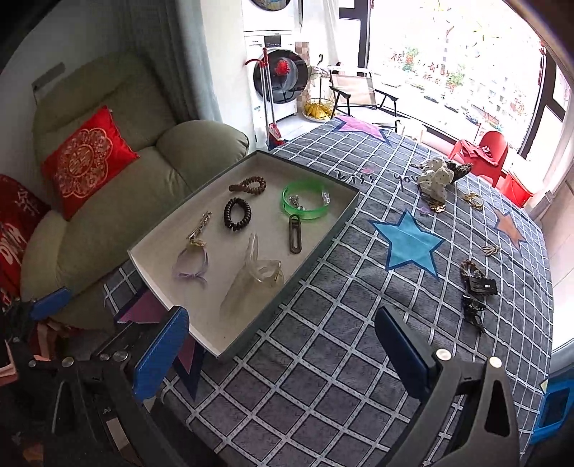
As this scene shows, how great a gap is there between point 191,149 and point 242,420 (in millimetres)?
680

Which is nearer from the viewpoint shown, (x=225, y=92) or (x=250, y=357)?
(x=250, y=357)

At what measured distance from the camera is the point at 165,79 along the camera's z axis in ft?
2.383

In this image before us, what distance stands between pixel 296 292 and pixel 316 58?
6.983 feet

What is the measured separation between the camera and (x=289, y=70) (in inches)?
54.44

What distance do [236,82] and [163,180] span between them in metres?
0.787

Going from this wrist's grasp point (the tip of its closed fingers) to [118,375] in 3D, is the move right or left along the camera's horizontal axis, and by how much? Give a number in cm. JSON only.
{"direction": "left", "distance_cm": 5.9}

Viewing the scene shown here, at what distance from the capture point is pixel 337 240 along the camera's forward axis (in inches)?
11.75

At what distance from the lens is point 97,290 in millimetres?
511

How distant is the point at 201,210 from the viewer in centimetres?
33.8

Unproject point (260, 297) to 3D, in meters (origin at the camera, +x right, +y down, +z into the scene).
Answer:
(-0.024, 0.060, 0.251)

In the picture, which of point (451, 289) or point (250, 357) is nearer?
point (250, 357)

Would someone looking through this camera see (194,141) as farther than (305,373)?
Yes

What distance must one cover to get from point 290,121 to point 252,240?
1.912 m

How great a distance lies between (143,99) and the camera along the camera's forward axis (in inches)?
28.84

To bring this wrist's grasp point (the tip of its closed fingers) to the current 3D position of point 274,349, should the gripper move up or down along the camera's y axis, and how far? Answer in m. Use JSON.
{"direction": "down", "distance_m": 0.073}

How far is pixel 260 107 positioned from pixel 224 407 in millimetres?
1773

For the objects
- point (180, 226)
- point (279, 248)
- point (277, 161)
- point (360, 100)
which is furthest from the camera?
point (360, 100)

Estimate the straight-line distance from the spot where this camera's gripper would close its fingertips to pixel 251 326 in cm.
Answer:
9.1

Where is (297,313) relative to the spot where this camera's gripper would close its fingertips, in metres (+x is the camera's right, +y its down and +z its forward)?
(0.018, 0.040, 0.112)

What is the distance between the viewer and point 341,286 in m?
0.256

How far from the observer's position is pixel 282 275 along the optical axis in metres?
0.262

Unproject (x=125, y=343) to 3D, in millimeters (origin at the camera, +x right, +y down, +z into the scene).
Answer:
(-109, 69, 116)

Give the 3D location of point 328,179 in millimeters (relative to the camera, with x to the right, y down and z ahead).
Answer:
(75, -106, 336)

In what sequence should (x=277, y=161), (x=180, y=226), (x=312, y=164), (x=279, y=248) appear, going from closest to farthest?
1. (x=279, y=248)
2. (x=180, y=226)
3. (x=277, y=161)
4. (x=312, y=164)

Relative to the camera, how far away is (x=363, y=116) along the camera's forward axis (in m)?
1.323

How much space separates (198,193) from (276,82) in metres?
1.675
